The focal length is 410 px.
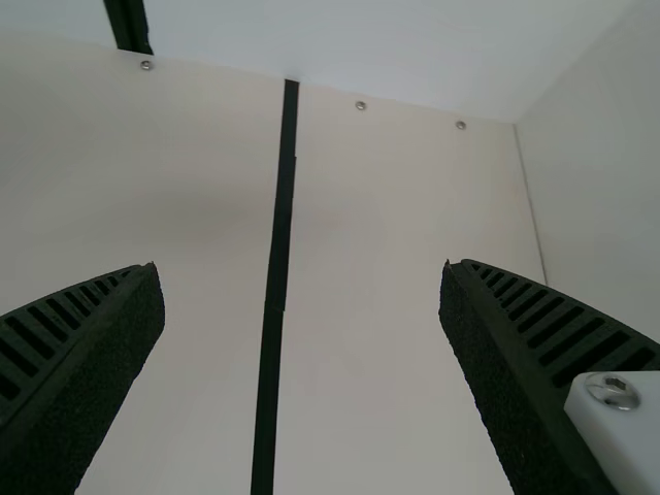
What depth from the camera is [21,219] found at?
0.36 meters

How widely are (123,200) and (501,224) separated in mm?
419

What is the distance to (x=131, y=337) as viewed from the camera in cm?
9.5

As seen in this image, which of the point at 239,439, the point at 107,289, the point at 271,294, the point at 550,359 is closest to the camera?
the point at 550,359

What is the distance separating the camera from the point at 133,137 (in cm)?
42.1

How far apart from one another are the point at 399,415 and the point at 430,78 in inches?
15.28

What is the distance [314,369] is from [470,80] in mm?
391

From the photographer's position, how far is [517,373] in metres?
0.07

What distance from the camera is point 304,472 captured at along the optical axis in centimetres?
33.4

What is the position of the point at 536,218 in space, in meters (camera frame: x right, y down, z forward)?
(0.255, -0.036, 0.499)

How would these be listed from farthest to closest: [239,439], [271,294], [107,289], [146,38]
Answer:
[146,38]
[271,294]
[239,439]
[107,289]

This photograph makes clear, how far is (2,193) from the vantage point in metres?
0.37

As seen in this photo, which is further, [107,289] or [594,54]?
[594,54]

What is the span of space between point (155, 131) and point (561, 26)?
449 millimetres

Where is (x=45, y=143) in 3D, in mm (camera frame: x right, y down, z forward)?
(-282, -102, 396)

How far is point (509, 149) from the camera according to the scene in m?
0.54

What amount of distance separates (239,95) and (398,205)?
0.742ft

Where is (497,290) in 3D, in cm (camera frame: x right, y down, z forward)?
(4.0, 1.0, 9.6)

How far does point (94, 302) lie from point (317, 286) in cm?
31.2

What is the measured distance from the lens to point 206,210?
406 millimetres

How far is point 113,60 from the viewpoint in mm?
454

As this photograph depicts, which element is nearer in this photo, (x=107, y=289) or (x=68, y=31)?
(x=107, y=289)

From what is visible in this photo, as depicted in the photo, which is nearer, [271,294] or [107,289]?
[107,289]
